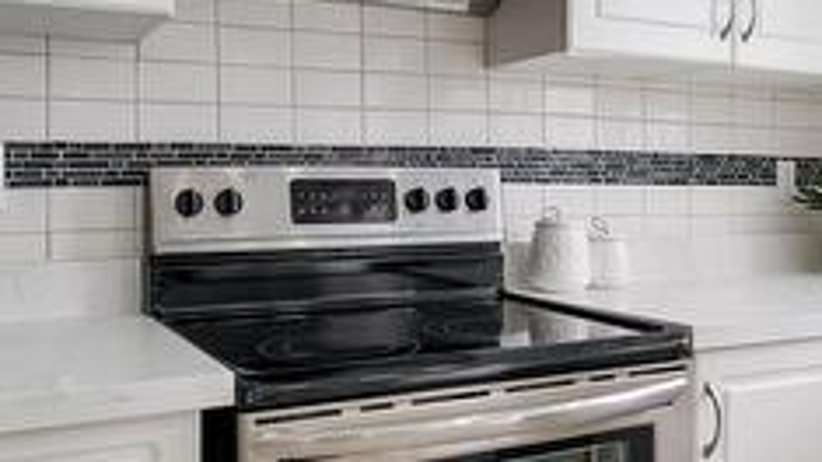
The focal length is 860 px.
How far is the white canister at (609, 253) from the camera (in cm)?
194.0
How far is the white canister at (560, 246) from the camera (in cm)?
186.5
